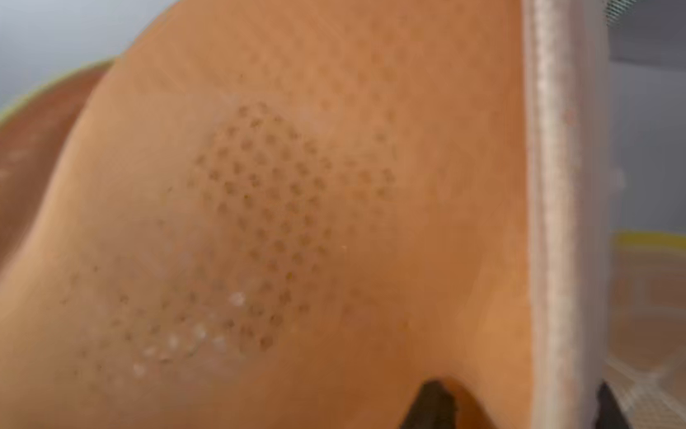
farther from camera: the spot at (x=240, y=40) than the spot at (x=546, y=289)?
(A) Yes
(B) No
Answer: (A)
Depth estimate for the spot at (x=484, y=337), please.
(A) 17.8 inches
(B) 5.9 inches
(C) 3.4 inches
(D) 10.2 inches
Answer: (C)
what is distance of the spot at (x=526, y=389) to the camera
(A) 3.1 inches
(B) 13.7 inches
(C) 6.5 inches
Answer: (A)
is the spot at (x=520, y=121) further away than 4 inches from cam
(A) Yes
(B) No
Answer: (B)
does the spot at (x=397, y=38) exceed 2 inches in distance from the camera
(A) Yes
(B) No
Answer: (A)
